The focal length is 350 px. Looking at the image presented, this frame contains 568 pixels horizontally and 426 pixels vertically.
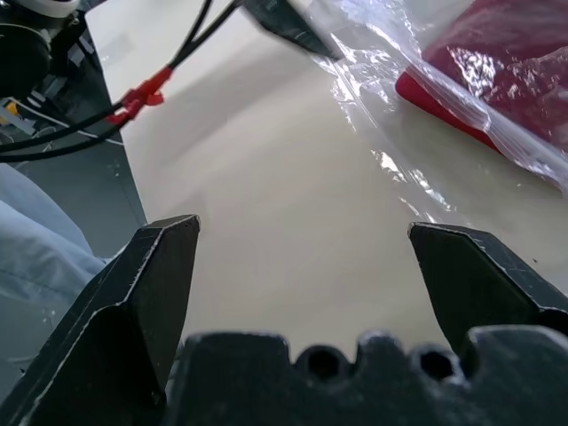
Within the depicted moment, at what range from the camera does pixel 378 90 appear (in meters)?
0.219

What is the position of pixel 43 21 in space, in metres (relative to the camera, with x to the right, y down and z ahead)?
(-0.159, -0.127, 0.231)

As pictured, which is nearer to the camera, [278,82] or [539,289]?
[539,289]

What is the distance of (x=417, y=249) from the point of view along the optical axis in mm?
98

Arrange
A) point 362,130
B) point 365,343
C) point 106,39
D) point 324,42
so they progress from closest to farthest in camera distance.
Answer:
point 365,343
point 324,42
point 362,130
point 106,39

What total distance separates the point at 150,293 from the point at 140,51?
1.284 feet

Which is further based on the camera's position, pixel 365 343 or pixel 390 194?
pixel 390 194

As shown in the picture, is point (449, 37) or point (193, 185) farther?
point (193, 185)

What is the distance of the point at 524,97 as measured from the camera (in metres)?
0.147

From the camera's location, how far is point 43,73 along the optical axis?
247mm

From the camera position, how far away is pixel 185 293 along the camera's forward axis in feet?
0.285

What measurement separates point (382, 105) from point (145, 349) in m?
0.197

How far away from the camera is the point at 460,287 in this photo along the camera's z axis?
0.078m

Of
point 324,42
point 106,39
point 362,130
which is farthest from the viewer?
point 106,39

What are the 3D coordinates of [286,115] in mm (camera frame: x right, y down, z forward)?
(4, -68, 247)

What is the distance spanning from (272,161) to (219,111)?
0.079 meters

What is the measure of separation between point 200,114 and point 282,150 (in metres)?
0.094

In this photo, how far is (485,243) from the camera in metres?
0.073

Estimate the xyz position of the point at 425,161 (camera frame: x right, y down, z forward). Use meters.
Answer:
(0.078, -0.027, 0.186)

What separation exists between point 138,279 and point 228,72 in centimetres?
26.8

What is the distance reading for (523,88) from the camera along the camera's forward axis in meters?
0.147

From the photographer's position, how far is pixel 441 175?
7.03 inches

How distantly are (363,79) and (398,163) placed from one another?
69mm
